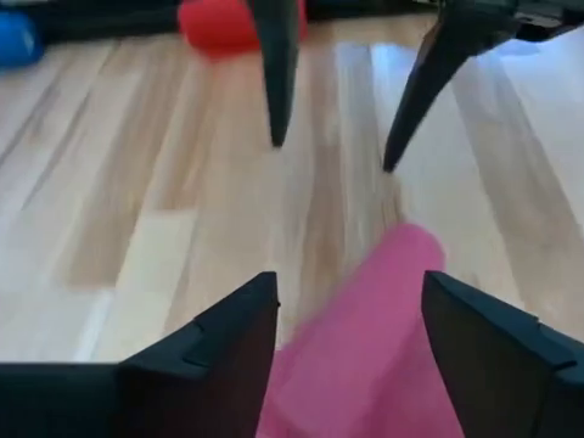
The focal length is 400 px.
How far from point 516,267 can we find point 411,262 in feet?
0.187

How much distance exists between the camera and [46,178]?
0.301 metres

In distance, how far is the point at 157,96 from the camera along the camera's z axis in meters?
0.351

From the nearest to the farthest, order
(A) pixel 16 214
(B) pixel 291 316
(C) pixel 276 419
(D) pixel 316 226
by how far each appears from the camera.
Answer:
(C) pixel 276 419 < (B) pixel 291 316 < (D) pixel 316 226 < (A) pixel 16 214

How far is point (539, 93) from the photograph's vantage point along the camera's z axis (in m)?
0.290

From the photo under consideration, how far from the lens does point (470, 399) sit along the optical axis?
0.250 feet

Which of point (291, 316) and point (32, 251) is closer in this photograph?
point (291, 316)

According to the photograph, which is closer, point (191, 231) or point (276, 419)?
point (276, 419)

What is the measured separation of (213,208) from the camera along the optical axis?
10.26 inches

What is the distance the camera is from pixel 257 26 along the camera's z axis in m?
0.168

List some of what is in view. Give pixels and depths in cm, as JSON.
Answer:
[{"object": "pink cloth", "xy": [364, 353], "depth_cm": 17.9}]

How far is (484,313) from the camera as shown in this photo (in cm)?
7.4

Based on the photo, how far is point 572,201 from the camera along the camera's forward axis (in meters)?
0.227

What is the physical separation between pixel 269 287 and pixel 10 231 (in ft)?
0.849

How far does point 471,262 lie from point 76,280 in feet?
0.757

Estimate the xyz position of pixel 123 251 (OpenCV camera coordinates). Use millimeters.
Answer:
(-105, 20, 248)

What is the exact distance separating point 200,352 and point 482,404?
5.3 centimetres

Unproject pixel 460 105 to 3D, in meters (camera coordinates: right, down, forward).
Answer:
(0.128, -0.086, 0.293)
